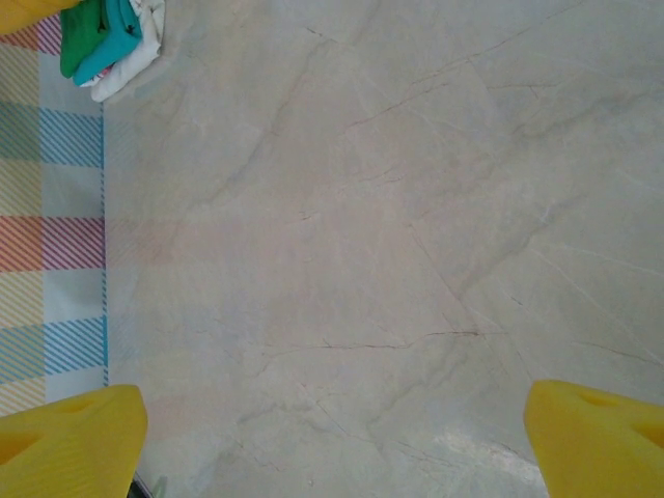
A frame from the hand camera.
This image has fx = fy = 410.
Straight-line distance, the spot at pixel x=260, y=157 to the spot at pixel x=619, y=38 in mm? Return JSON.
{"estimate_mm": 216}
How far away from the viewer does the spot at pixel x=260, y=157 sit in mm? Return JSON.
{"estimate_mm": 293}
distance from camera to the spot at pixel x=391, y=382 in mm? Return JSON.
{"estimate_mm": 206}
